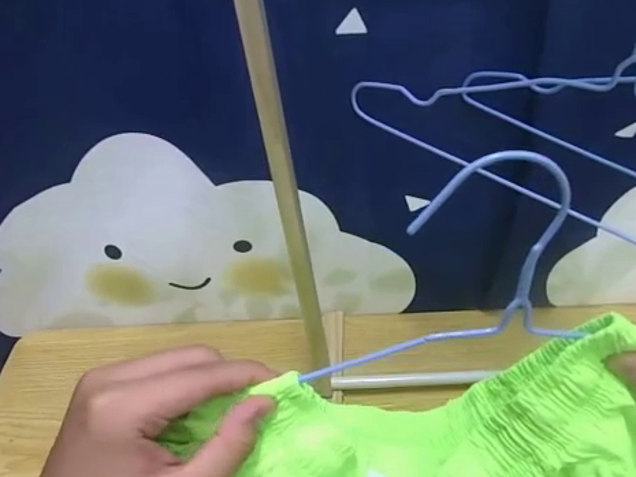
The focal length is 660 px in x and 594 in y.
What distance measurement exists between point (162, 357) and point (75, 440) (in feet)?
0.196

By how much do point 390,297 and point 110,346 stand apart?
0.311 metres

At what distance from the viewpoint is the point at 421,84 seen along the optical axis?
52.5 cm

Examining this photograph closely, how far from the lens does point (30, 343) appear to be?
752 millimetres

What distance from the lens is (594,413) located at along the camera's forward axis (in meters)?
0.306

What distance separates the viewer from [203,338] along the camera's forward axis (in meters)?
0.720

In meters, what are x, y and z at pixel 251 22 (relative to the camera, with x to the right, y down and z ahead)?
(-0.036, -0.130, 0.364)

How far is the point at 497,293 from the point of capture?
2.214 feet

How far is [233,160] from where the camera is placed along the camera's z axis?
0.593 metres

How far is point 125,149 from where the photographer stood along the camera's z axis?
60.4cm

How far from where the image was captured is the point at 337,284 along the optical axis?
70.0 centimetres

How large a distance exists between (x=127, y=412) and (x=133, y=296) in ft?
1.481

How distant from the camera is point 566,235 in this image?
25.20 inches

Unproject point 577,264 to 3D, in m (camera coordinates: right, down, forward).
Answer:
(0.266, 0.030, 0.656)

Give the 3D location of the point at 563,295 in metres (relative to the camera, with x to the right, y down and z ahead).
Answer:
(0.264, 0.069, 0.689)
